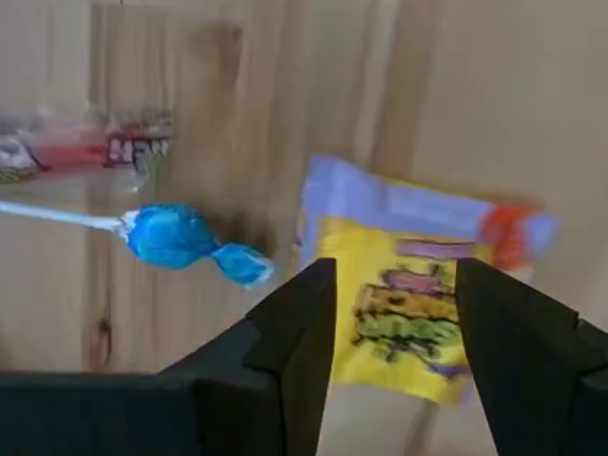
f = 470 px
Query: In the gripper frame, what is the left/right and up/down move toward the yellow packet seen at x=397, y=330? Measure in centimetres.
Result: 0.3 to the right, then 4.5 down
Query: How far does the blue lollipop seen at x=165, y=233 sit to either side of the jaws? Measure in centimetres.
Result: 6.8 to the left
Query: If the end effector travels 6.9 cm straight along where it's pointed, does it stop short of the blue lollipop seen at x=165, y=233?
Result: No
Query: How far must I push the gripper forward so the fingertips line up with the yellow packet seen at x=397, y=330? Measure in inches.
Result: 1.7
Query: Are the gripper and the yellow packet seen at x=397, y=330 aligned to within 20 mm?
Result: No
